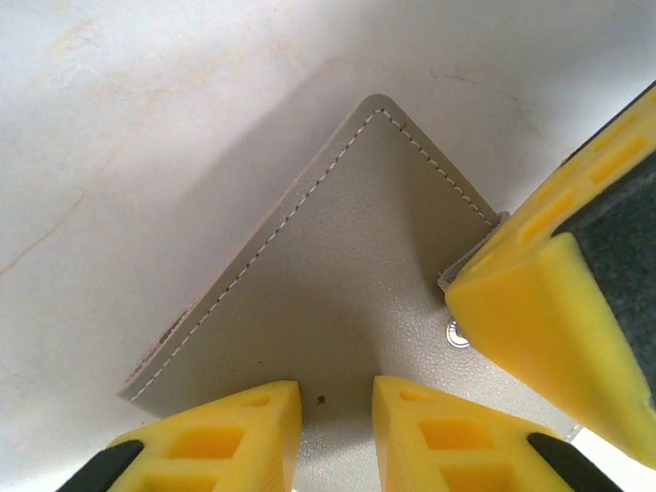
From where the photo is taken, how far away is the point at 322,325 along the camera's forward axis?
0.086 metres

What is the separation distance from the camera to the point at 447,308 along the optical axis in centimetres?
9.1

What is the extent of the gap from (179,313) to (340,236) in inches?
1.66

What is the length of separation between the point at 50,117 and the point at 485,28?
0.099 metres

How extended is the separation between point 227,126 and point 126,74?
0.022 meters

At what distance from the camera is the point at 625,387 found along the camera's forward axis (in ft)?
0.165

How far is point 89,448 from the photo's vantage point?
0.307 feet

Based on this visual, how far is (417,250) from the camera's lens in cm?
8.6

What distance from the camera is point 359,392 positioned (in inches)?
3.62

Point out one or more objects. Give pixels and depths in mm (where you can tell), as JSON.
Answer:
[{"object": "table", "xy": [154, 123], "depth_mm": 83}, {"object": "card holder", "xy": [338, 278], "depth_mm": 84}, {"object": "small metal stud", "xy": [457, 334]}]

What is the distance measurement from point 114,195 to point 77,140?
12 mm

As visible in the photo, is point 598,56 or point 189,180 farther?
point 598,56

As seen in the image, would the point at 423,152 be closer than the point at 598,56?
Yes

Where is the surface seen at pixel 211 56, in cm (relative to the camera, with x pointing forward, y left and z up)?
(8.3, 2.4, 3.9)

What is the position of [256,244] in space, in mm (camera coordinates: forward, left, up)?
(80, 14, 0)

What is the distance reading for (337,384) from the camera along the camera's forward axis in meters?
0.090

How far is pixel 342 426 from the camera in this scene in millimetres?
93
